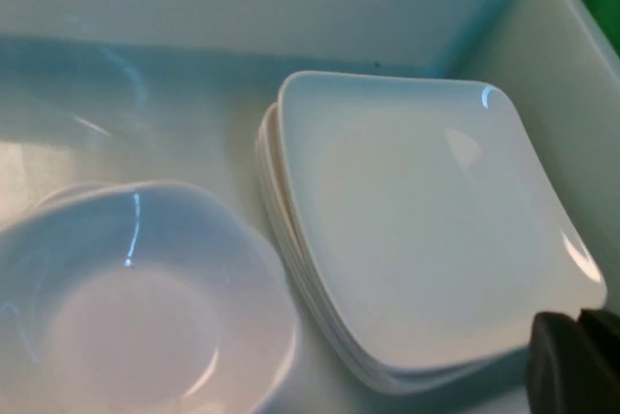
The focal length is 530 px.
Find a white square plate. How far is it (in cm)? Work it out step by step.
Position in the image: (424, 228)
Endpoints: (342, 74), (491, 360)
Apparent size = sqrt((491 - 342)^2 + (360 - 74)^2) = 322 px
True size: about 22.4 cm
Distance from the camera = focal length * true size / apparent size = 530 * 22.4 / 322 = 36.9 cm
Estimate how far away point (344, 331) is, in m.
0.31
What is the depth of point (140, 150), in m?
0.35
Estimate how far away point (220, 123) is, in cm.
39.7
